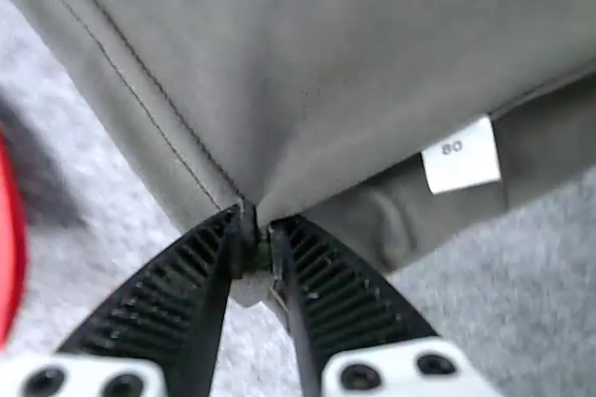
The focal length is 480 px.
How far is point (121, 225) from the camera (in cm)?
15.8
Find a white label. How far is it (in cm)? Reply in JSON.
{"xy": [460, 153], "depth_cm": 14.2}
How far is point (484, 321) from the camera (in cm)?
15.2
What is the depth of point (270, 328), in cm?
15.9
